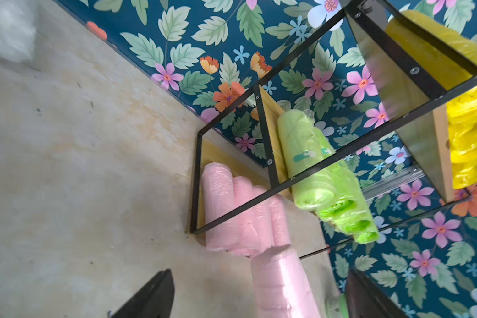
Going 40 cm along the direction the fingers point: short of the pale pink roll @ (x=218, y=185) still? Yes or no? No
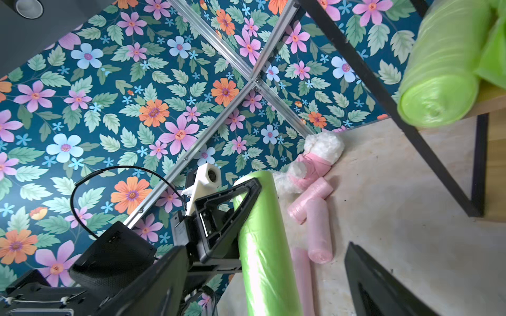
Going 50 cm along the direction the fingers point: short of the pale pink roll @ (x=320, y=189) still? Yes or no? No
